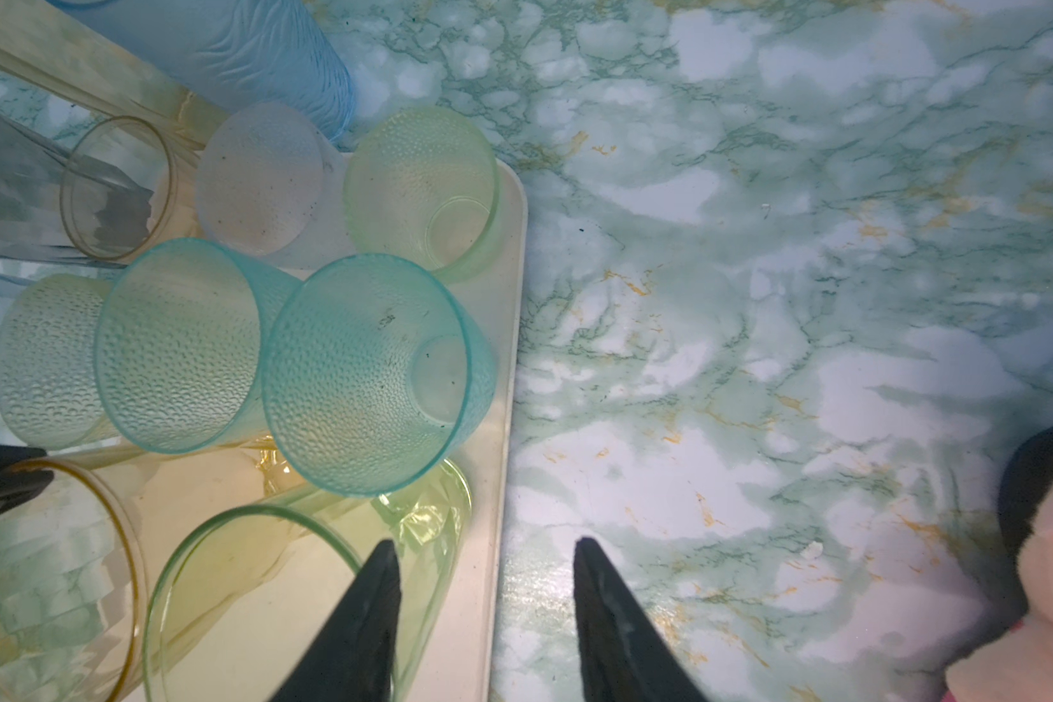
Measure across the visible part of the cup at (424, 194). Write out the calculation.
Real span ≈ 7.2 cm
Endpoints: (343, 199), (499, 191)
Span in the image = √((499 − 343)² + (199 − 191)²) = 156 px
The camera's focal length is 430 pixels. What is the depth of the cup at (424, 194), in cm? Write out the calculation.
Depth = focal length × real span ÷ span in the image = 430 × 7.2 ÷ 156 = 19.8 cm
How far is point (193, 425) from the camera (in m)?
0.165
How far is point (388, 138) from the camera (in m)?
0.195
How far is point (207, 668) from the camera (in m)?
0.145
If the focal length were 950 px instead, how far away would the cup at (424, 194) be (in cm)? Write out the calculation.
Depth = focal length × real span ÷ span in the image = 950 × 7.2 ÷ 156 = 43.8 cm
